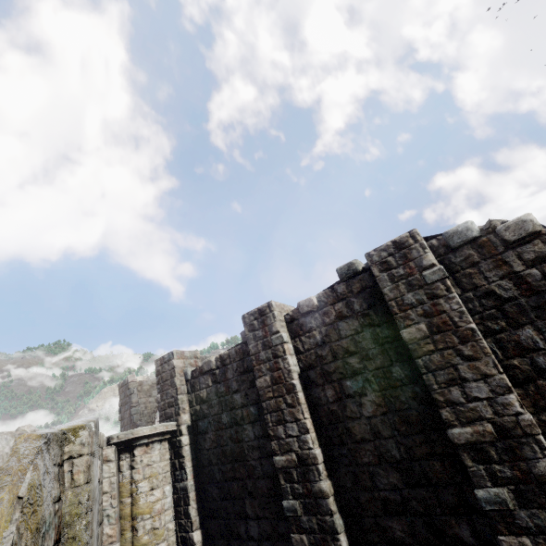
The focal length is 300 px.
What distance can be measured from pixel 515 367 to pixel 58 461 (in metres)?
7.52

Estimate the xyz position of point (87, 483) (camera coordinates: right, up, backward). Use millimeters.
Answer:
(-2628, -2997, -4051)

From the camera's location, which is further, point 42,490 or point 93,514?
point 93,514

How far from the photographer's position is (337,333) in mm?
7756

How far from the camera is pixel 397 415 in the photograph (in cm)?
647

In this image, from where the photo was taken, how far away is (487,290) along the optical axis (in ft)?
19.9

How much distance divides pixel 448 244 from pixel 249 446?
299 inches

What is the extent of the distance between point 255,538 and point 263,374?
4313mm

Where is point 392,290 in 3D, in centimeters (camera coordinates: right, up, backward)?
(273, -42, -679)

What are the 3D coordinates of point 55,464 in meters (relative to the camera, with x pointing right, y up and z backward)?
(-2.70, -2.38, -3.55)

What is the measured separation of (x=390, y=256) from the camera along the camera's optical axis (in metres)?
7.02

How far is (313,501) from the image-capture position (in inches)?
264

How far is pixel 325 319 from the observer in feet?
26.4

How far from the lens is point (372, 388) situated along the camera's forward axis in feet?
22.7

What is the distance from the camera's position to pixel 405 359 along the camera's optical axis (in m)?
6.64

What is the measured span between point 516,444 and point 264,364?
5589 millimetres

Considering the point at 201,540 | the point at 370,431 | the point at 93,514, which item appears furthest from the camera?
the point at 201,540

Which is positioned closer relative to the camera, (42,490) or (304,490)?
(42,490)

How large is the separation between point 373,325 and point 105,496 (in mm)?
8210

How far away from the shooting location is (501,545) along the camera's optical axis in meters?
4.76

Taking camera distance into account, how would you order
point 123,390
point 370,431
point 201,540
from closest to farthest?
point 370,431
point 201,540
point 123,390

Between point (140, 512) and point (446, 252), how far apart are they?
1061 cm

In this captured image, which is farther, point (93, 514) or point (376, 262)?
point (376, 262)
